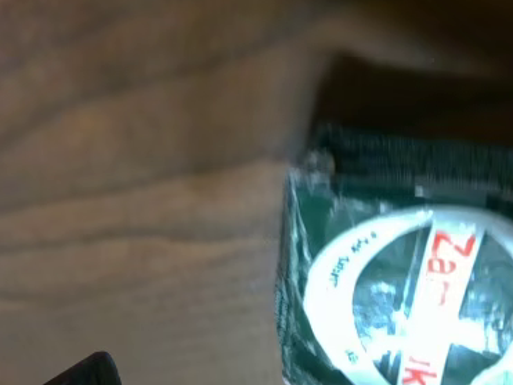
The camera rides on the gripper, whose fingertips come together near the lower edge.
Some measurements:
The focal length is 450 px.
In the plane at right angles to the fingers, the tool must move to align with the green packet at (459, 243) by 2.6 cm right and 3.1 cm up.
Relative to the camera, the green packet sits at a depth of 8.6 cm.
